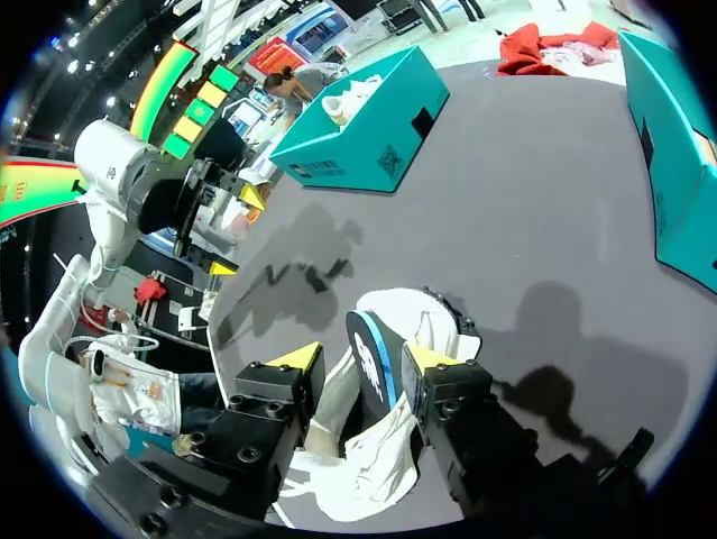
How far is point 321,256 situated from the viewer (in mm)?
446

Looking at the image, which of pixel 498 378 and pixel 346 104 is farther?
pixel 346 104

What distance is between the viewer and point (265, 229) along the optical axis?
28.53 inches

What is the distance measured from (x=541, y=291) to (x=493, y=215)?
0.367 ft

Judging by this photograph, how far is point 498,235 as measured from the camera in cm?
23.8

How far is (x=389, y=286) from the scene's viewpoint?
0.315m

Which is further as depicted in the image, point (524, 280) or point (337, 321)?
point (337, 321)

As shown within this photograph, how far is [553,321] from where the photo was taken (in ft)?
0.543

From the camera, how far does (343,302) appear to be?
360mm

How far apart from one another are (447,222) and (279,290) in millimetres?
374

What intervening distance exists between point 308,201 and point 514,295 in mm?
522

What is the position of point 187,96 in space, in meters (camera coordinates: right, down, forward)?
(-5.040, -4.979, 4.162)

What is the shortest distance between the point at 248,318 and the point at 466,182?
568 mm

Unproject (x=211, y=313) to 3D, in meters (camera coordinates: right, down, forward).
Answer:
(-0.590, 0.184, 0.815)

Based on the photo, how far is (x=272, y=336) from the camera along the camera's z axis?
0.457 meters

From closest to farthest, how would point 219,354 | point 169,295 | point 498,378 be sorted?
1. point 498,378
2. point 219,354
3. point 169,295

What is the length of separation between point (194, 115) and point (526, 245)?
800.9 cm

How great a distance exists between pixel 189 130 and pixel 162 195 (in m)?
7.662

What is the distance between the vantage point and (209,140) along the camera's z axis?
4.222 metres

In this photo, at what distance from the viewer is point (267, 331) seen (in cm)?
47.4

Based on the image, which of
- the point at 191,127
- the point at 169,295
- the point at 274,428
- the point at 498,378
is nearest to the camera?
the point at 274,428

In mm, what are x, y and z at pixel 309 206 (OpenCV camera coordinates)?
(-124, -158, 573)
